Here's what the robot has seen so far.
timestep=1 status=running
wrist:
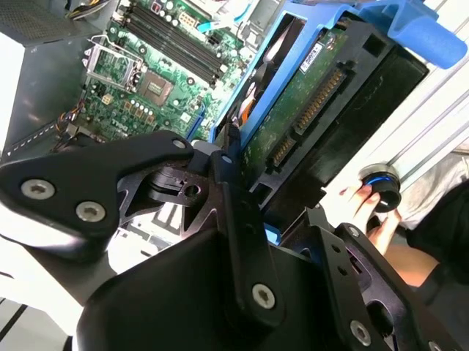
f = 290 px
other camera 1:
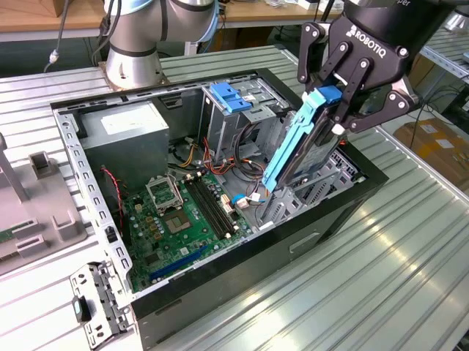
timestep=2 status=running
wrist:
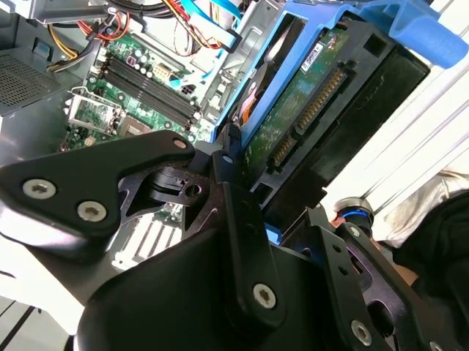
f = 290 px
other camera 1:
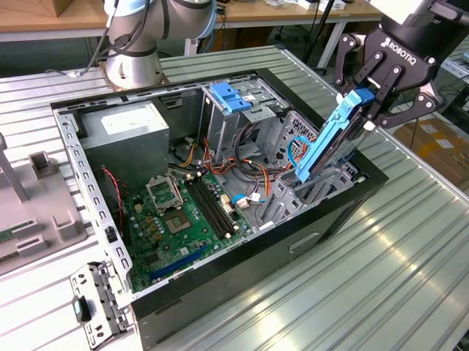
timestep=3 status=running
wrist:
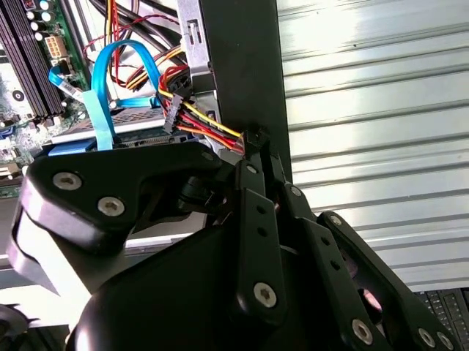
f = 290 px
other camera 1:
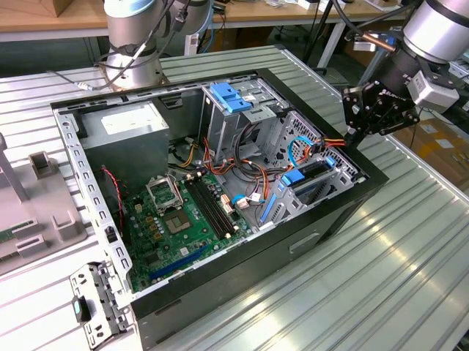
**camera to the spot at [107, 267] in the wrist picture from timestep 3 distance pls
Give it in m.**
0.071

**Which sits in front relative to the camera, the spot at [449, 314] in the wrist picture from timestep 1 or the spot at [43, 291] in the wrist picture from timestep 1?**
spot at [43, 291] in the wrist picture from timestep 1

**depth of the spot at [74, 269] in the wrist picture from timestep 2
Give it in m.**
0.065

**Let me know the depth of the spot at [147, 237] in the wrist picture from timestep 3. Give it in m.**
0.206

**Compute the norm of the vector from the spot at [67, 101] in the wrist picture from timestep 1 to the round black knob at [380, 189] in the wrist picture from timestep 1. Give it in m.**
0.472

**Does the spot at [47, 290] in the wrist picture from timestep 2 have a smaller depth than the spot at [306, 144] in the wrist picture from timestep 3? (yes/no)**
Yes

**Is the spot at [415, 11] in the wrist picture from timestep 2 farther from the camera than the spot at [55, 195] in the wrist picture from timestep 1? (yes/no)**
Yes

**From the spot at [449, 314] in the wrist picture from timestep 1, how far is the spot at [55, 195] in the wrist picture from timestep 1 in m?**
0.743

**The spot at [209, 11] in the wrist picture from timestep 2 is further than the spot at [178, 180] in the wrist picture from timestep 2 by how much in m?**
0.234

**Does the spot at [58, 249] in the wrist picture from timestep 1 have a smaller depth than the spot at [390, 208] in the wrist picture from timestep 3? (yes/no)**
Yes

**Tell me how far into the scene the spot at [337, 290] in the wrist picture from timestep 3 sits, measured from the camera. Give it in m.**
0.076

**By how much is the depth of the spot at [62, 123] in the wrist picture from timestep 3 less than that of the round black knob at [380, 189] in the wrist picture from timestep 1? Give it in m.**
0.111

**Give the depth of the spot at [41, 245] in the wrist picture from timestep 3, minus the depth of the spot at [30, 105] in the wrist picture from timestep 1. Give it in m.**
-0.249

